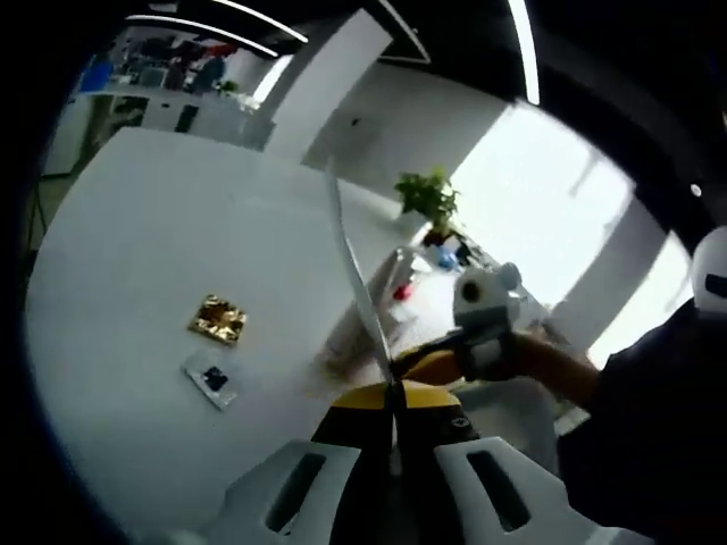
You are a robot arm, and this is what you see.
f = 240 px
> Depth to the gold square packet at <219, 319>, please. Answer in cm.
Roughly 23.7 cm.
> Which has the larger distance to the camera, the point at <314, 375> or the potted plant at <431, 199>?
The potted plant at <431, 199>.
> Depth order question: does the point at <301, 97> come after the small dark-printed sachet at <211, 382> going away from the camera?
Yes.
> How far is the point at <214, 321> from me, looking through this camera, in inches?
Roughly 9.0 in.
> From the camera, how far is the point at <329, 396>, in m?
Roughly 0.256 m.
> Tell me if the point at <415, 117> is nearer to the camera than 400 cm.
Yes.
